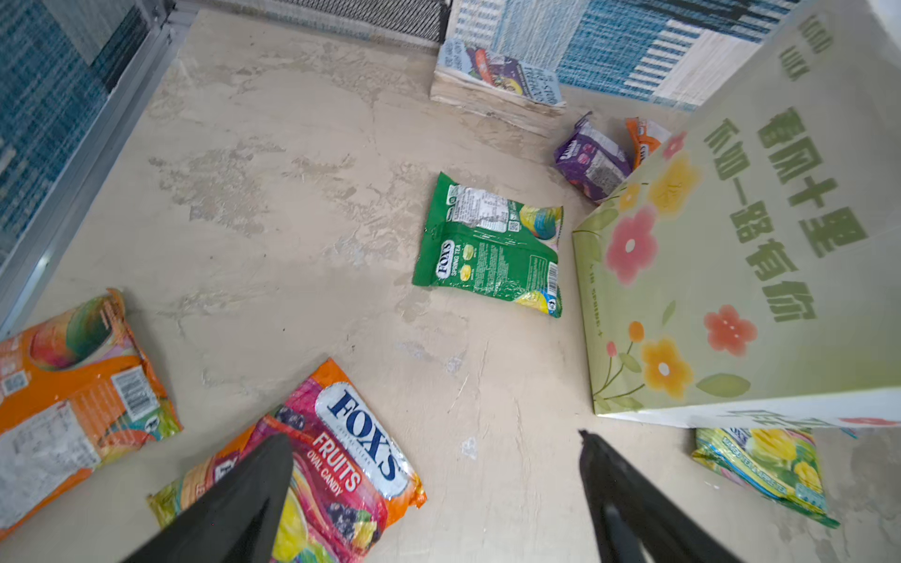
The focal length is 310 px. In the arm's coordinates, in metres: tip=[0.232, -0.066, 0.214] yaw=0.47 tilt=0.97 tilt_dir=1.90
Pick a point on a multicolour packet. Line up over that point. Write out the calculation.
Multicolour packet: at (86, 405)
Spot straight below the gripper: (384, 455)
Error right in the picture ≈ -0.206 m
Error up in the picture ≈ 0.029 m
Picture right, in the arm's axes = (cos(yaw), sin(yaw)) = (cos(0.47), sin(0.47)) = (0.892, 0.453)
Picture up, in the arm's axes = (-sin(yaw), cos(yaw)) = (-0.453, 0.892)
Move = error right · picture right + error up · picture up = -0.206 · (0.892, 0.453) + 0.029 · (-0.453, 0.892) = (-0.197, -0.067) m
Goal = tip + move = (0.232, -0.066) + (-0.197, -0.067) = (0.035, -0.133) m
Distance to move = √((-0.197)² + (-0.067)²) = 0.208 m
Lined up to begin with (within 0.02 m)? 0.208 ≥ 0.02, so no
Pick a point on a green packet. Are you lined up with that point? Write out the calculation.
Green packet: at (489, 239)
Spot straight below the gripper: (384, 455)
Error right in the picture ≈ 0.105 m
Error up in the picture ≈ 0.198 m
Picture right, in the arm's axes = (cos(yaw), sin(yaw)) = (cos(0.47), sin(0.47)) = (0.892, 0.453)
Picture up, in the arm's axes = (-sin(yaw), cos(yaw)) = (-0.453, 0.892)
Move = error right · picture right + error up · picture up = 0.105 · (0.892, 0.453) + 0.198 · (-0.453, 0.892) = (0.004, 0.224) m
Goal = tip + move = (0.232, -0.066) + (0.004, 0.224) = (0.236, 0.158) m
Distance to move = √(0.004² + 0.224²) = 0.224 m
Lined up (within 0.02 m)? 0.224 ≥ 0.02, so no
